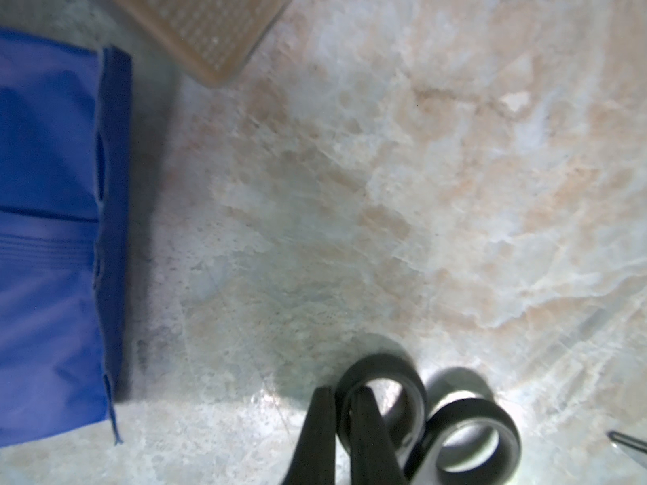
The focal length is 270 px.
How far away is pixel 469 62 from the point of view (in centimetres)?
7.7

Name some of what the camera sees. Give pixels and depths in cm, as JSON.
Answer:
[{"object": "blue pouch", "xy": [30, 232], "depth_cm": 7.4}]

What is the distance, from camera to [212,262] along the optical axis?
3.66 inches

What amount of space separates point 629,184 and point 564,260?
28 millimetres

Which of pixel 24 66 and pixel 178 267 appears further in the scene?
pixel 178 267

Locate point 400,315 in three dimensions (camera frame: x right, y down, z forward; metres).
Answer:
(0.027, 0.023, 0.091)

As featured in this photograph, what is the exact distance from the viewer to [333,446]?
71mm

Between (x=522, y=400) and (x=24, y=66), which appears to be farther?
(x=522, y=400)

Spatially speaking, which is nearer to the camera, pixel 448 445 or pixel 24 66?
pixel 24 66

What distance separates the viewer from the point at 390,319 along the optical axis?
91mm

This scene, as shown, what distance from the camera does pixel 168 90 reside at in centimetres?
8.5

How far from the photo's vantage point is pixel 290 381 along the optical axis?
0.098 metres

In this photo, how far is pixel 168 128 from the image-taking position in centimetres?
8.7

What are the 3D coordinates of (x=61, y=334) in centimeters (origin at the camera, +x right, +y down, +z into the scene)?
(-7.7, 2.5, 8.5)

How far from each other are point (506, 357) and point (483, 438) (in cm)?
3.2

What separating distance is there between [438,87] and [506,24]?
0.079 ft

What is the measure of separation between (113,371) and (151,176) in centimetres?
6.2

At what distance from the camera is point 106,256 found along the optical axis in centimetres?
8.3
